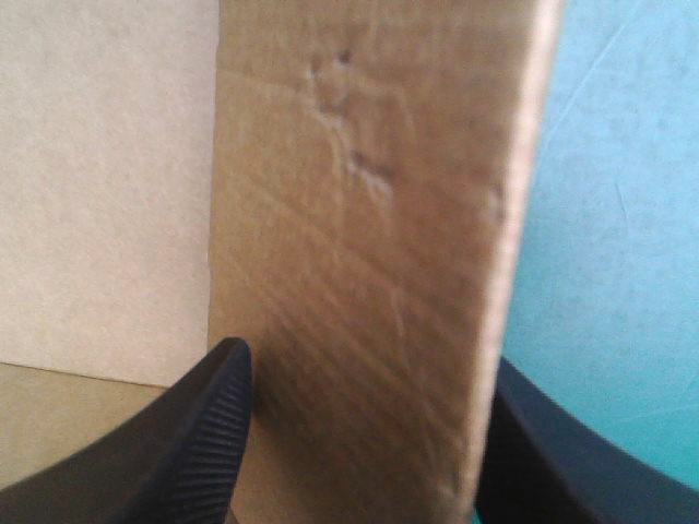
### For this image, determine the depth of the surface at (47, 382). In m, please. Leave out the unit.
0.19

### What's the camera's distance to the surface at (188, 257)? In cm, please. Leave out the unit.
18

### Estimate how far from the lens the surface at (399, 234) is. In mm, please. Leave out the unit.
86

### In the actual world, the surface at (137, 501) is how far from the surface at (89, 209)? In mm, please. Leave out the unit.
137

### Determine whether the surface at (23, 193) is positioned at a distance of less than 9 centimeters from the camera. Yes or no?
No.

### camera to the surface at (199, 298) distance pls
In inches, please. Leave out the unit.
7

